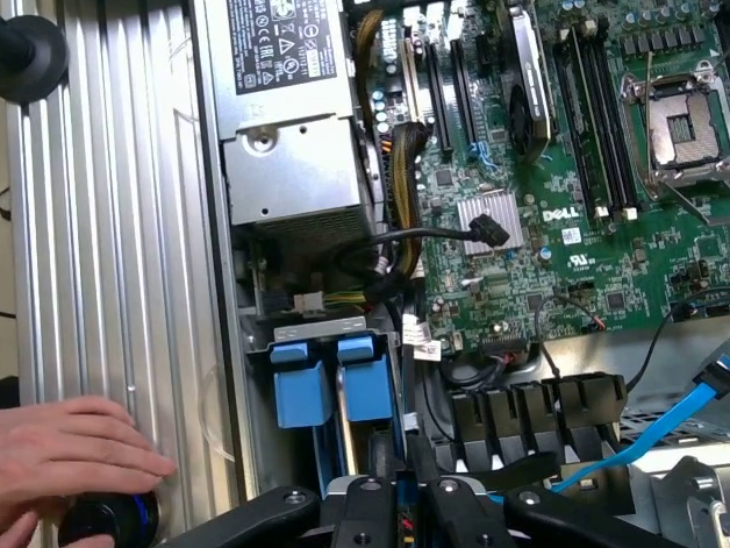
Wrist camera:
1. What depth does the camera see the spot at (258, 370) at, in m?
0.219 m
2. So is the power supply @ (298, 168) further from the camera than 0.5 m, would you say? Return a boolean.
false
3. Estimate depth: the spot at (73, 80). (Unit: m)
0.423 m
4. Work out how much farther the spot at (193, 248) lies from the camera than the spot at (567, 293) does. (Unit: m)
0.056 m
